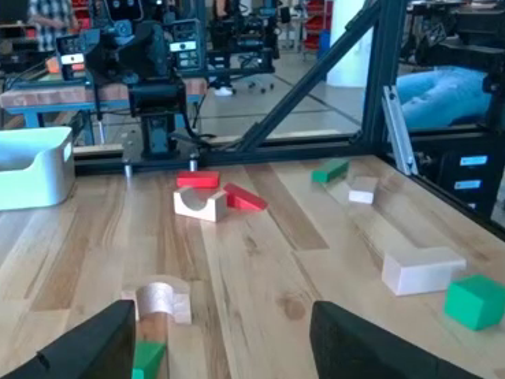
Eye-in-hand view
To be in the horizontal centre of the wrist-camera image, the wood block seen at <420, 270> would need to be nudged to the left.
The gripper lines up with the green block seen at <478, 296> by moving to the right.
